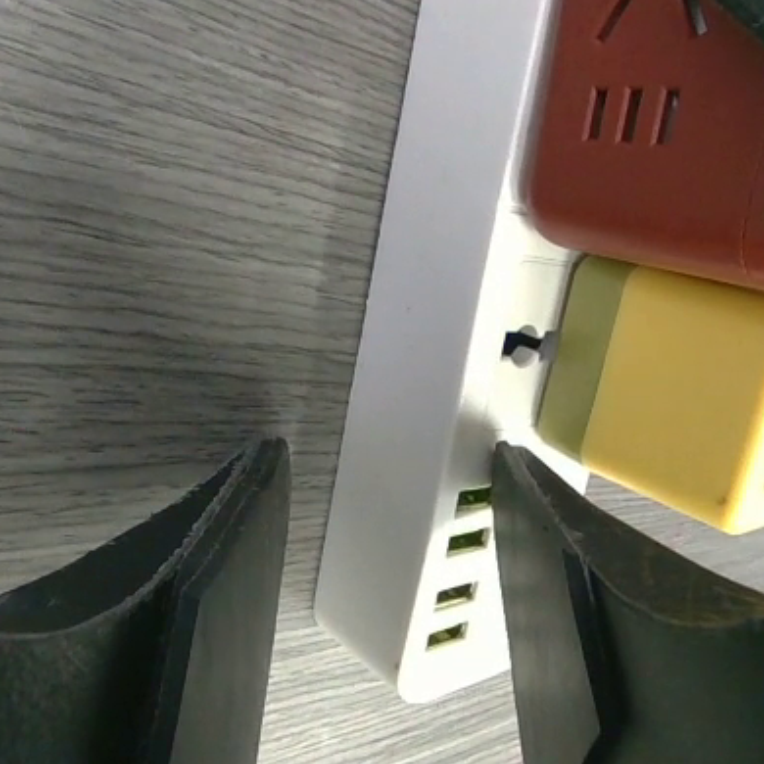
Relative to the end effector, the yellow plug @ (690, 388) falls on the right.
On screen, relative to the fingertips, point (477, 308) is higher.
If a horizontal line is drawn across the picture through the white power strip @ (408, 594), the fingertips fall above it.
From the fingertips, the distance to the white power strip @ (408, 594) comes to 3 centimetres.
